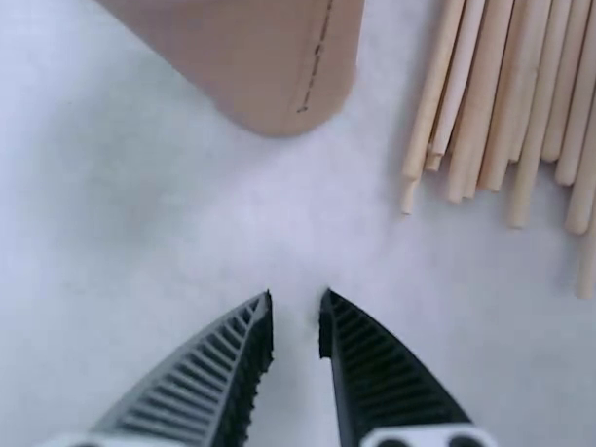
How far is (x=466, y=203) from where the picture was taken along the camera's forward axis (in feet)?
0.47

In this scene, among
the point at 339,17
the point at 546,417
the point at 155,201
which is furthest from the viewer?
the point at 155,201

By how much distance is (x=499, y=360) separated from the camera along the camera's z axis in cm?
13.5

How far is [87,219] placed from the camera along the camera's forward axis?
167 millimetres

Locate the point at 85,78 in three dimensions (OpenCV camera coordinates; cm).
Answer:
(-8.5, -5.8, 17.7)

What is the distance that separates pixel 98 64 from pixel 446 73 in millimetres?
133

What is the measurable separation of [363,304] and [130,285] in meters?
0.08

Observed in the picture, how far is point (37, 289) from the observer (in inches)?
6.51

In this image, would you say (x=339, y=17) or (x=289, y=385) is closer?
(x=339, y=17)

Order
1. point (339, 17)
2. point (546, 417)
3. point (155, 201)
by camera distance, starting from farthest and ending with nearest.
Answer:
point (155, 201), point (546, 417), point (339, 17)

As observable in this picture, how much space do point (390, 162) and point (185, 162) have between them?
0.07 m

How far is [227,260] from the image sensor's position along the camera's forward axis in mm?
155

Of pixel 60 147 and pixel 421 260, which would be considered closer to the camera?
pixel 421 260

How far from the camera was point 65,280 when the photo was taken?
0.538ft

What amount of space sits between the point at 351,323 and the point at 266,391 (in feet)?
0.16

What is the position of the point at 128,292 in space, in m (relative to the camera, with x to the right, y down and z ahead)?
(-0.061, 0.025, 0.159)

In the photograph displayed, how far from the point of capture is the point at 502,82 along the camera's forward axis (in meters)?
0.14

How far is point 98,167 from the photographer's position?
16.9 centimetres

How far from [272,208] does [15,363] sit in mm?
111

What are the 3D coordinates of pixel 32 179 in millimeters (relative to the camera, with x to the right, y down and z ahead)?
(-104, -17, 173)

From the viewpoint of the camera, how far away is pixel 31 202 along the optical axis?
0.17m

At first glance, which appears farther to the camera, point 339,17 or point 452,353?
point 452,353

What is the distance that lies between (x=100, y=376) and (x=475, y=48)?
0.556 feet
